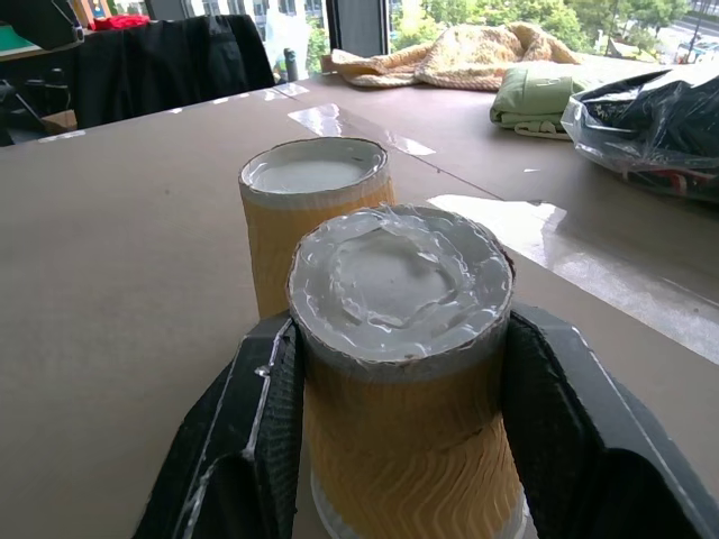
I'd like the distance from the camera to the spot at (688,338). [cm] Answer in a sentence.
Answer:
From where the picture was taken, the spot at (688,338) is about 18 centimetres away.
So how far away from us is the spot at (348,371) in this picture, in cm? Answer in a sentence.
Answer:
From the lens, the spot at (348,371) is about 8 centimetres away.
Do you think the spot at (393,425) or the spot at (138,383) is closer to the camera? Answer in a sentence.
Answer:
In the comparison between the spot at (393,425) and the spot at (138,383), the closer to the camera is the spot at (393,425).
